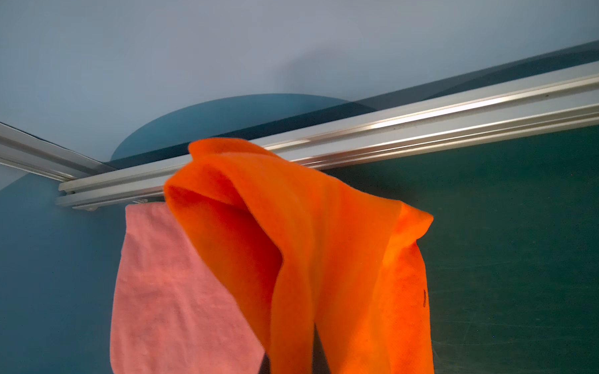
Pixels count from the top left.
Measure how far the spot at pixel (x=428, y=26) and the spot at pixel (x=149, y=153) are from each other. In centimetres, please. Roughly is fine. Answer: Approx. 33 centimetres
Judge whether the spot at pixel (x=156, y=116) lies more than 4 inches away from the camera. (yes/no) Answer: Yes
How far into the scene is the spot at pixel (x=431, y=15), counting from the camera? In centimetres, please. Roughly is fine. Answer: Approx. 16 centimetres
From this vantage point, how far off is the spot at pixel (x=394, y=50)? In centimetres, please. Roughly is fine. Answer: Approx. 18 centimetres
